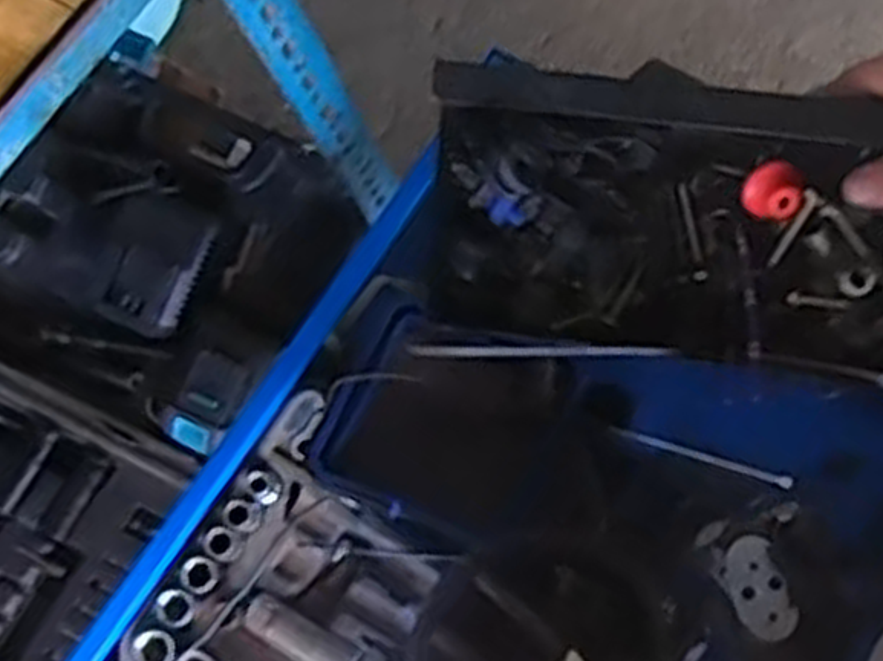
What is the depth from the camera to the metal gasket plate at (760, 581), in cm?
60.6
